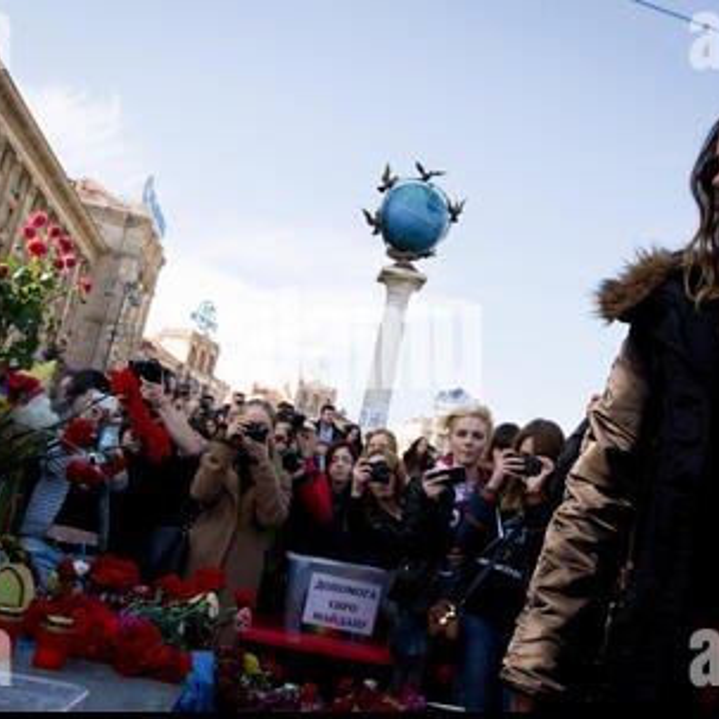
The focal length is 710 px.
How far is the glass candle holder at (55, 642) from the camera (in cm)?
152.9
